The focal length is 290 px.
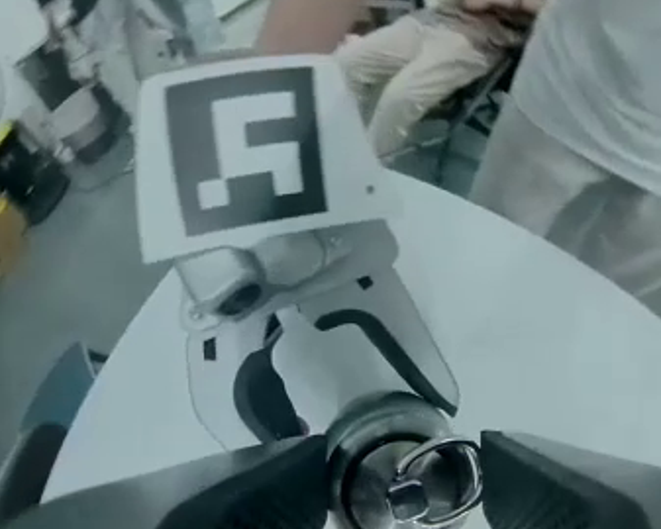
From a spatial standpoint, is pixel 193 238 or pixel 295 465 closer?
pixel 295 465

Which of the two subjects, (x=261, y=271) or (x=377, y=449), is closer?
(x=377, y=449)

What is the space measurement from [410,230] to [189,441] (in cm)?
26.4

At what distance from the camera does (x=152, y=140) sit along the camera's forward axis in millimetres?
120

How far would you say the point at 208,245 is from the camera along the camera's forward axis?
0.405 feet

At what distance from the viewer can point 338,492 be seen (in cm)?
8.3

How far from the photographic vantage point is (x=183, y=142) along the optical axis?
121 mm

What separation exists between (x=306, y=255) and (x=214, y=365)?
70 millimetres

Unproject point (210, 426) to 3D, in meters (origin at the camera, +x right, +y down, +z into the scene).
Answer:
(-0.064, 0.079, 0.136)

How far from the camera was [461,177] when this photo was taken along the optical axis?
49.41 inches

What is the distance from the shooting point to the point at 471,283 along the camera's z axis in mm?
233

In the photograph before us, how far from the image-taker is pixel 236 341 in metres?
0.139

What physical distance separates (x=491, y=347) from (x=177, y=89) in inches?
10.13

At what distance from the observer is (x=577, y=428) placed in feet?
0.527

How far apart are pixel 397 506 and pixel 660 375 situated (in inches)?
11.74

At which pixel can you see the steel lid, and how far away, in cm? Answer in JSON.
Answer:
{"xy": [403, 488], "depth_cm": 7.4}

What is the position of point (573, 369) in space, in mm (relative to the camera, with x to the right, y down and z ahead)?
(200, 86, 183)
